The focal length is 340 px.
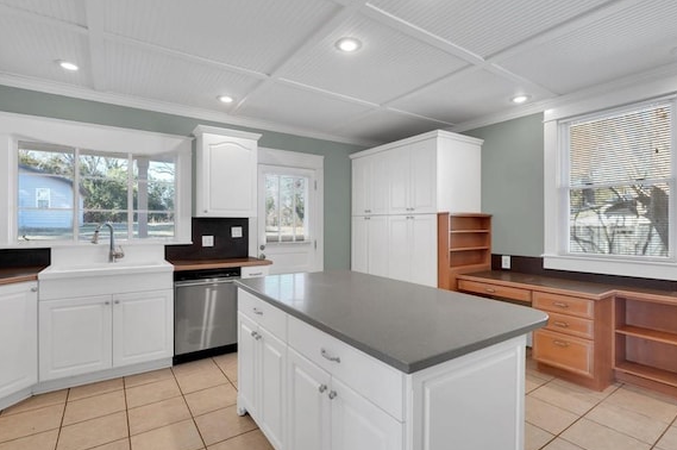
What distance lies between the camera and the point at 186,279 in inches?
124

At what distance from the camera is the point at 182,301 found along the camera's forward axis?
123 inches

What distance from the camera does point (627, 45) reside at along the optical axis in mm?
2386

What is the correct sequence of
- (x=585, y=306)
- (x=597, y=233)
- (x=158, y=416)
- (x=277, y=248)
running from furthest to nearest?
(x=277, y=248)
(x=597, y=233)
(x=585, y=306)
(x=158, y=416)

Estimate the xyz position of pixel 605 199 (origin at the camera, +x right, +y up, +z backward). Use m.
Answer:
(2.44, 0.24, -3.19)

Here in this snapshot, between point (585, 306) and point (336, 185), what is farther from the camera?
point (336, 185)

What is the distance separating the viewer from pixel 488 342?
122 cm

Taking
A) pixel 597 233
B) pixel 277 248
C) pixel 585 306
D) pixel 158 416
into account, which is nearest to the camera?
pixel 158 416

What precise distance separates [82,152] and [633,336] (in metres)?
5.09

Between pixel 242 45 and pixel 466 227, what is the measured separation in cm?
299

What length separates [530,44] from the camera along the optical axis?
7.71ft

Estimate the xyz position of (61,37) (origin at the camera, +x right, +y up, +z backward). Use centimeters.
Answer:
(-183, 124, -222)

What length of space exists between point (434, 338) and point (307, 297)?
0.79m

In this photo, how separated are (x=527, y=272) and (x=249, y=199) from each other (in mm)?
3054

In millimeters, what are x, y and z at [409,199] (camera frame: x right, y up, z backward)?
(826, 298, -3997)

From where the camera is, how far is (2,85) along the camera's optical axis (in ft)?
9.19

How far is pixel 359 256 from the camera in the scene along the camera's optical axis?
4.77 metres

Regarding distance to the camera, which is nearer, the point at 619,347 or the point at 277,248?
the point at 619,347

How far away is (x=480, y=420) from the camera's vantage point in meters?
1.27

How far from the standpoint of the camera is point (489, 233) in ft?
13.1

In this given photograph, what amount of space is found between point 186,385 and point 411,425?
235 cm

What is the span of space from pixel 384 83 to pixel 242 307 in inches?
86.5

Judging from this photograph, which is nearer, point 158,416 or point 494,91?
point 158,416
